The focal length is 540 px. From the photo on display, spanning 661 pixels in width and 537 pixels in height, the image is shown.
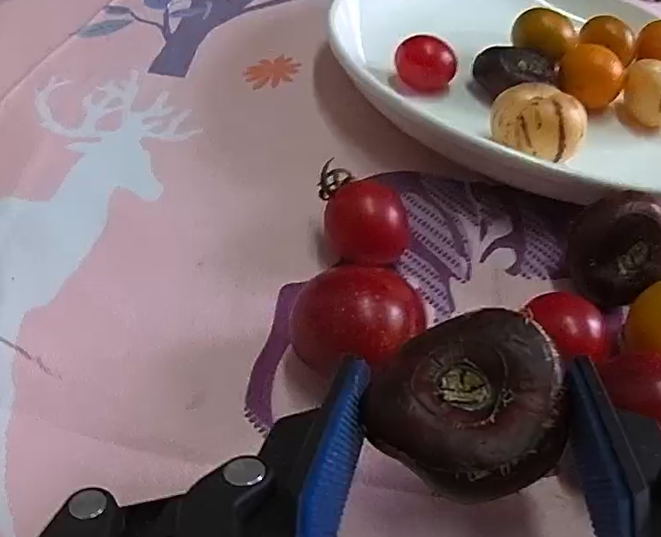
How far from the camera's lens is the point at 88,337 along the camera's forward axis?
171 mm

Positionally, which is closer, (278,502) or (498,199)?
(278,502)

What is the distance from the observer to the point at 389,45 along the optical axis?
0.29m

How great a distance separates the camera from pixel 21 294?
0.589 ft

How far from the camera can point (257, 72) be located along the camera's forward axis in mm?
285

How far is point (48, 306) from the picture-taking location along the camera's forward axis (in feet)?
0.58

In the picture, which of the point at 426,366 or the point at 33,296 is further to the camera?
the point at 33,296

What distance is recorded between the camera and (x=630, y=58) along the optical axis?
270mm

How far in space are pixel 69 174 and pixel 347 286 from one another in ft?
0.50

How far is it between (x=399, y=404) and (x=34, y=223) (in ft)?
0.57

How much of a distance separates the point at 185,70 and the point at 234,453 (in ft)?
0.72

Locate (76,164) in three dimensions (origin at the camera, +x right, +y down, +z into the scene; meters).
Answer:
(-0.119, -0.044, 0.227)

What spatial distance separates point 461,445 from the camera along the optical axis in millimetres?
100

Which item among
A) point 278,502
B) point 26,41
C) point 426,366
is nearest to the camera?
point 278,502

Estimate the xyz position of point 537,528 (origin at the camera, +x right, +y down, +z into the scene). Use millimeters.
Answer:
(54, 74, 131)

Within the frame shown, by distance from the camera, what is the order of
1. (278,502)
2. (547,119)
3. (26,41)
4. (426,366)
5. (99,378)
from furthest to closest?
(26,41) → (547,119) → (99,378) → (426,366) → (278,502)

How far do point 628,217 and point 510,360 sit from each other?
9.4 centimetres

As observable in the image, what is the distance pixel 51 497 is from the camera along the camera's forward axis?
0.434ft

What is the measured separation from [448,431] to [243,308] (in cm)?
9.9

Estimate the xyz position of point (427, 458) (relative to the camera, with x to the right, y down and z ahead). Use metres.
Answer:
(0.018, 0.038, 0.102)

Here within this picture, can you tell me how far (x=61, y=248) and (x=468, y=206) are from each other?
0.17 metres

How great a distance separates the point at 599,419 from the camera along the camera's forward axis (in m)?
0.09

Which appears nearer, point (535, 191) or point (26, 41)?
point (535, 191)
